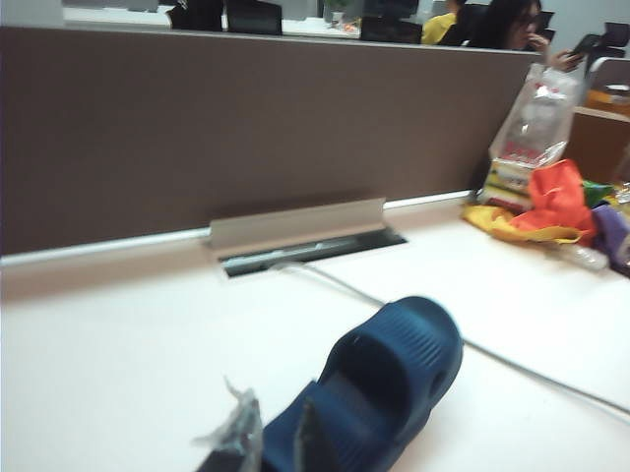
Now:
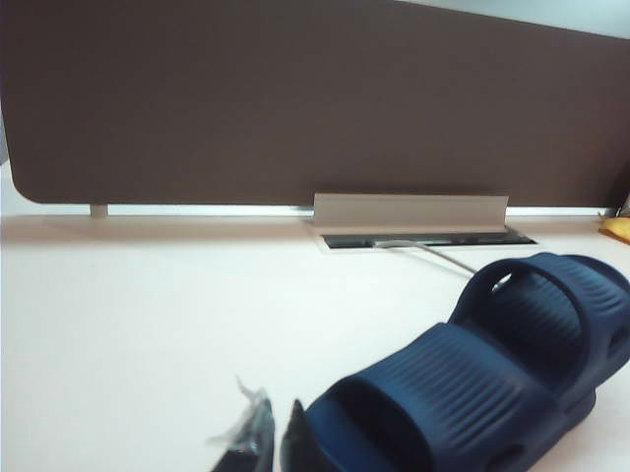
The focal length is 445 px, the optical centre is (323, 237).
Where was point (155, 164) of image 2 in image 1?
[42, 217]
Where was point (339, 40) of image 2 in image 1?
[215, 83]
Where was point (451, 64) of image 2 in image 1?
[325, 91]
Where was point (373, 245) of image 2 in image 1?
[267, 268]
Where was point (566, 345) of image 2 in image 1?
[401, 392]
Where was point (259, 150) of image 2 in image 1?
[149, 189]
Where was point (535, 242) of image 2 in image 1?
[406, 240]
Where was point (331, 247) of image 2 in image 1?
[229, 275]
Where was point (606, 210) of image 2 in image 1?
[469, 193]
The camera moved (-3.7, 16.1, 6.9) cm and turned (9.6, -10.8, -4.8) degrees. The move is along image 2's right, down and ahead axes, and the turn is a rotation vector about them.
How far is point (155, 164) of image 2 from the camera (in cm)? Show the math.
Match in image 1: (42, 217)
Lens distortion: small
Corrected for the turn = (42, 217) rotated by (-9.6, 10.8, 4.8) degrees = (147, 272)
Parallax in y = 272 − 164 = 108 px
Pixels from centre = 272 − 237 = 35 px
Depth = (focal length × move down − pixels from centre × move ahead) ÷ parallax = (445 × 16.1 − 35 × 6.9) ÷ 108 = (7164.5 − 241.5) ÷ 108 = 6923 ÷ 108 = 64.1 cm
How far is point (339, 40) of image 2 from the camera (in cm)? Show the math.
Match in image 1: (215, 83)
Lens distortion: small
Corrected for the turn = (215, 83) rotated by (-9.6, 10.8, 4.8) degrees = (313, 161)
Parallax in y = 161 − 40 = 121 px
Pixels from centre = 161 − 237 = -76 px
Depth = (focal length × move down − pixels from centre × move ahead) ÷ parallax = (445 × 16.1 − (-76) × 6.9) ÷ 121 = (7164.5 − (-524.4)) ÷ 121 = 7688.9 ÷ 121 = 63.5 cm
